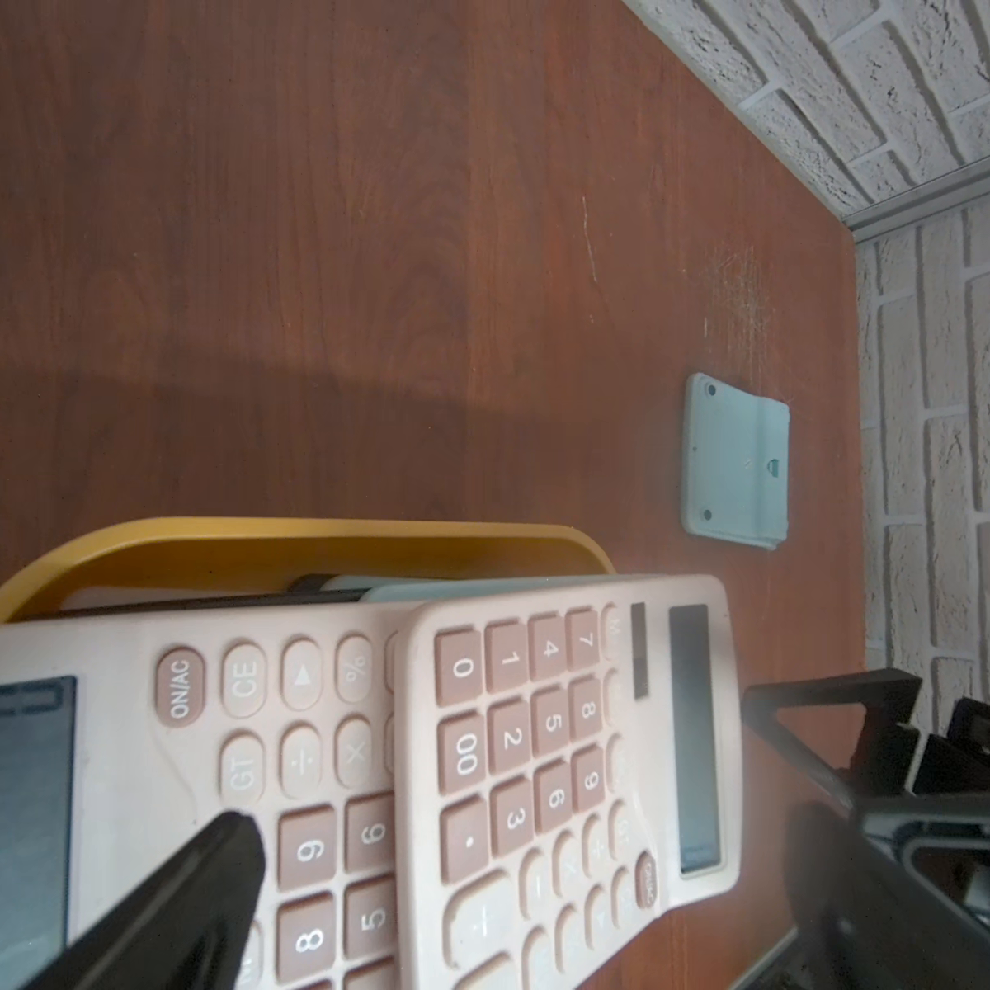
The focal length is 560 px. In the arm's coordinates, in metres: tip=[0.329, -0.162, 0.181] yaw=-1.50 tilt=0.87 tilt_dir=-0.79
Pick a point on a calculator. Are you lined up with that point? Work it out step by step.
Calculator: at (569, 740)
Where the gripper would land if lowered vertically: (357, 730)
Offset right in the image ≈ 0.065 m
Offset up in the image ≈ -0.014 m
Image right, in the arm's axes = (cos(yaw), sin(yaw)) = (cos(-1.50), sin(-1.50)) = (0.071, -0.997)
Image up, in the arm's axes = (-sin(yaw), cos(yaw)) = (0.997, 0.071)
Move = offset right × image right + offset up × image up = 0.065 × (0.071, -0.997) + (-0.014) × (0.997, 0.071) = (-0.009, -0.066) m
Goal = tip + move = (0.329, -0.162) + (-0.009, -0.066) = (0.320, -0.228) m
Distance to move = √((-0.009)² + (-0.066)²) = 0.067 m
Lined up (within 0.02 m)? 0.067 ≥ 0.02, so no
